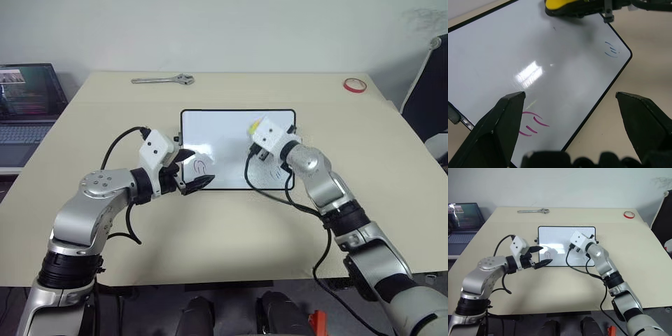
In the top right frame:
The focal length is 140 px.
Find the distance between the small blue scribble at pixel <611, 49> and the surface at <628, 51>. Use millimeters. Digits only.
46
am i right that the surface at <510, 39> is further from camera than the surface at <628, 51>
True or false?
false
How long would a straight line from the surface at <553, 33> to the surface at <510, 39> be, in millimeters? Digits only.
63
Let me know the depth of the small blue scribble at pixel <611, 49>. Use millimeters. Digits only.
241
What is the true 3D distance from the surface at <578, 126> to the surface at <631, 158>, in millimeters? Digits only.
122
